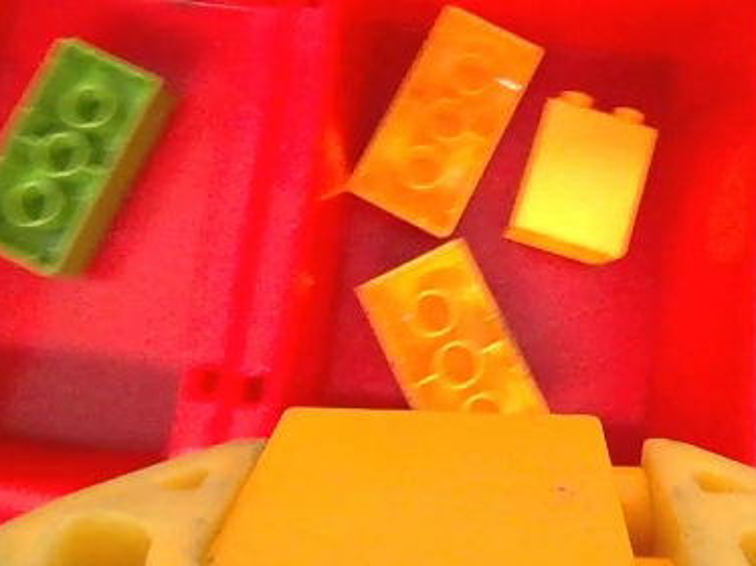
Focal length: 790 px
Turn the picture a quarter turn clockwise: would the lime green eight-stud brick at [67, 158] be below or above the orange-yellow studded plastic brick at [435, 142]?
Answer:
above
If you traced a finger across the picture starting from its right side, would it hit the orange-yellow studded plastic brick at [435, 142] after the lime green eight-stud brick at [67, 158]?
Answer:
no
